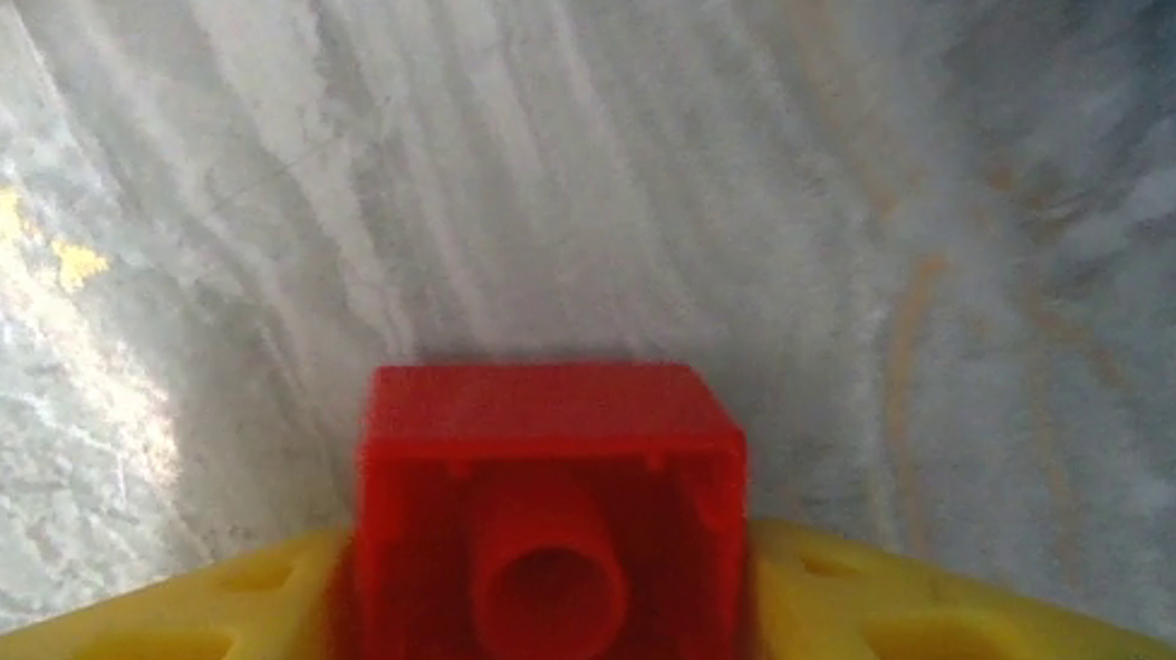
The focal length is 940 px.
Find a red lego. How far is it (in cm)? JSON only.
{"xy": [553, 507], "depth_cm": 7.7}
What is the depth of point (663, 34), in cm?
9.3
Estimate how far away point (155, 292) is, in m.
0.093
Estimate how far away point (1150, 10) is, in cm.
9.8
